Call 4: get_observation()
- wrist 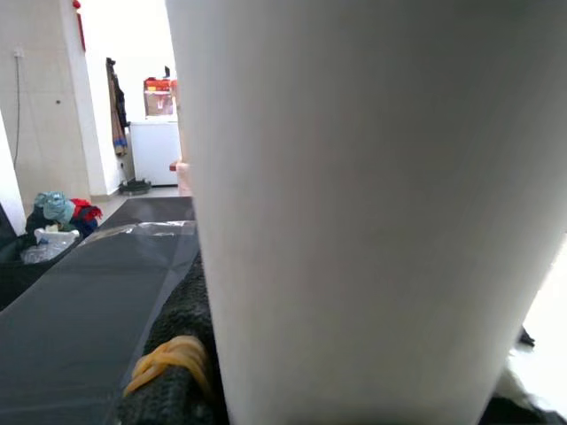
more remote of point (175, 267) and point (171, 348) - Point (175, 267).
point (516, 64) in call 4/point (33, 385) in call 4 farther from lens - Point (33, 385) in call 4.
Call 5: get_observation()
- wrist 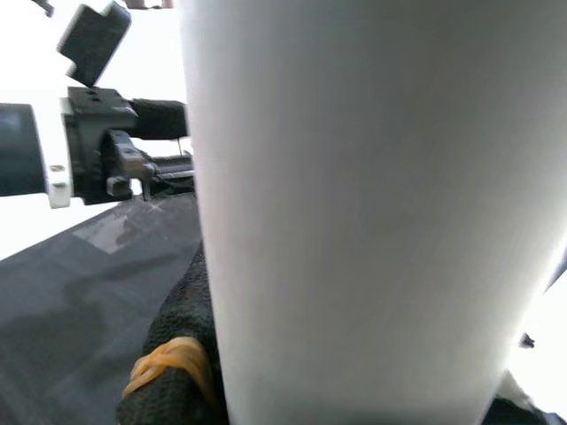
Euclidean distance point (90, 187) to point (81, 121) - 0.036 meters.
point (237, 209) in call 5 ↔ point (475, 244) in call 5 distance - 0.032 meters.
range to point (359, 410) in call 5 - 0.059 meters.
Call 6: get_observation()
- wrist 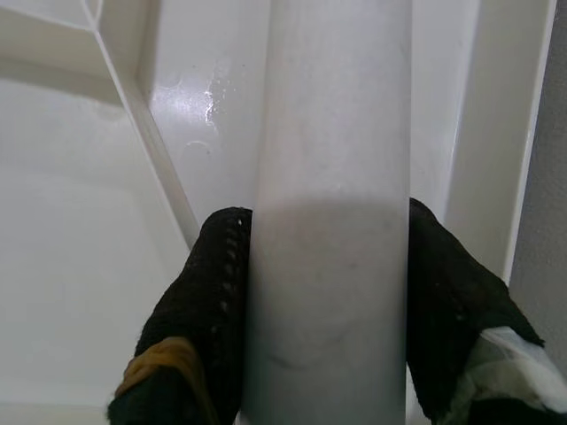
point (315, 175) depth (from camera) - 0.068 meters.
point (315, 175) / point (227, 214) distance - 0.028 meters.
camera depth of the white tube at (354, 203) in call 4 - 0.044 meters.
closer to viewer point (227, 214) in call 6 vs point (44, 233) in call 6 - Point (227, 214) in call 6.
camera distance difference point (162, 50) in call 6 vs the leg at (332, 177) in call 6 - 0.059 meters.
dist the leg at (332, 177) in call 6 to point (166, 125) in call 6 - 0.083 meters.
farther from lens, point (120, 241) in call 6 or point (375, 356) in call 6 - Point (120, 241) in call 6.
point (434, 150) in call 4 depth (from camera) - 0.041 meters.
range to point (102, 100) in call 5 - 0.174 meters.
